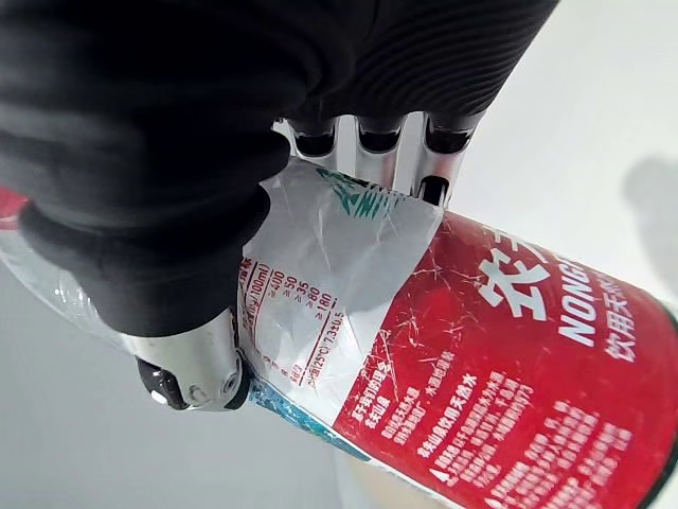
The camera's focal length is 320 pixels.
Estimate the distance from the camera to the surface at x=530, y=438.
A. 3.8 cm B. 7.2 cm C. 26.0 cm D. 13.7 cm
B
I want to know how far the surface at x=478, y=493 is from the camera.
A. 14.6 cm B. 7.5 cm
B
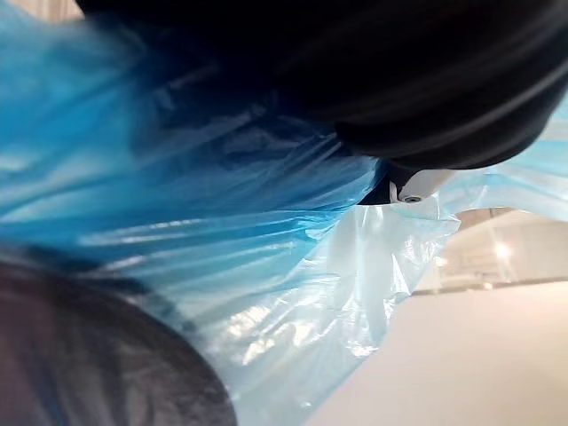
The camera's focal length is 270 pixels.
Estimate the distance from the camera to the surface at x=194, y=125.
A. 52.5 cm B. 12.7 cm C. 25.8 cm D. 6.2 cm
D
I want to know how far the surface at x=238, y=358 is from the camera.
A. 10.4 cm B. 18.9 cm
A
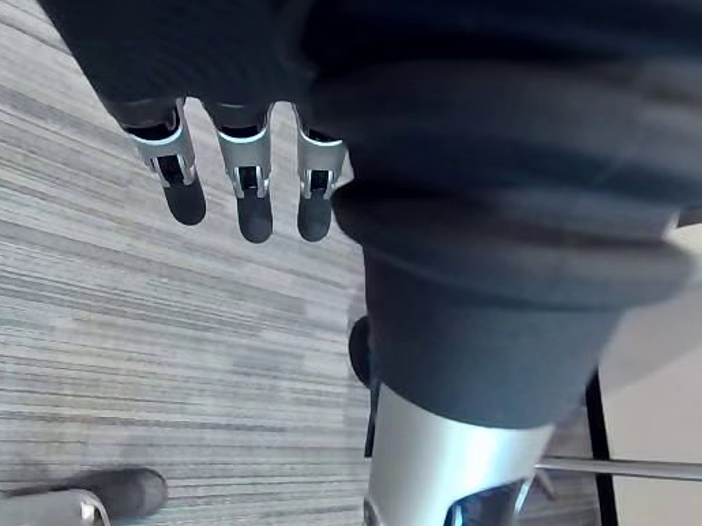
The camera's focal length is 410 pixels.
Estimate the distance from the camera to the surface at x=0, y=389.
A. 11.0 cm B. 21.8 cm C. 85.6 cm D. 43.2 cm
D
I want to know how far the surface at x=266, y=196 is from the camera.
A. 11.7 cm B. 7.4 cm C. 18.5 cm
C
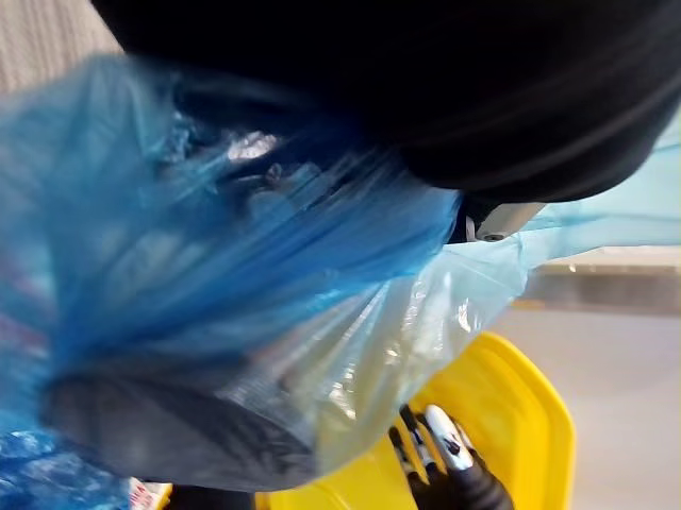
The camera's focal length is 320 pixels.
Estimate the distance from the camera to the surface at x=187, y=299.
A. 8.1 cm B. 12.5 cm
A
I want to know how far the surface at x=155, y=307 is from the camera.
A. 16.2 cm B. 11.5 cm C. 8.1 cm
C
